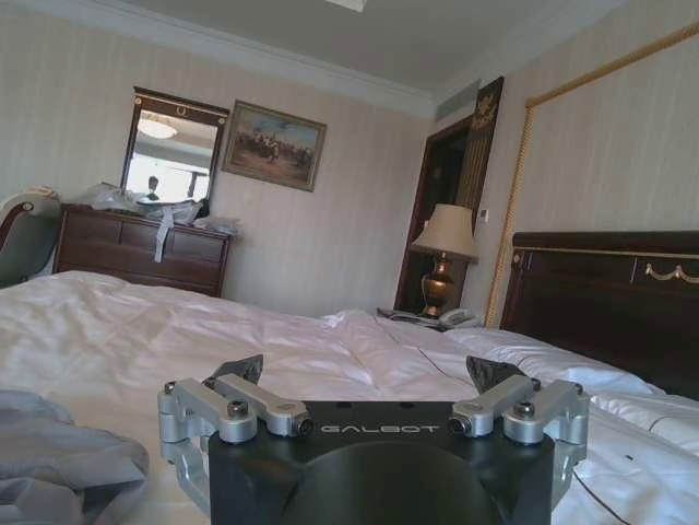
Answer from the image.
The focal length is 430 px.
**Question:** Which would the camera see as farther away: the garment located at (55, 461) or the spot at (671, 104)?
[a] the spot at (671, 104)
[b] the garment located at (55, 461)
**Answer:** a

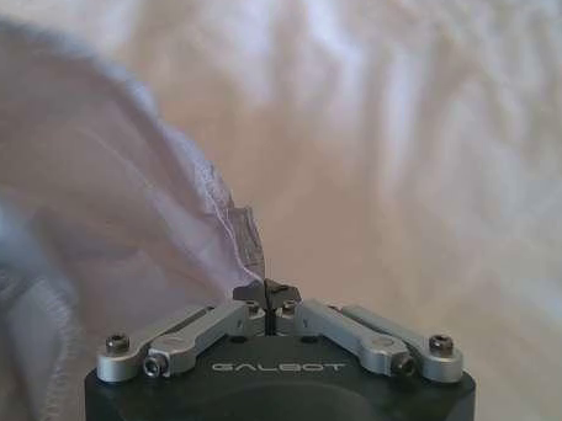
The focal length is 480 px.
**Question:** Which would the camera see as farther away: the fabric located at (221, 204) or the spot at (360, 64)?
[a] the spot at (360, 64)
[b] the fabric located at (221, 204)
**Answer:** a

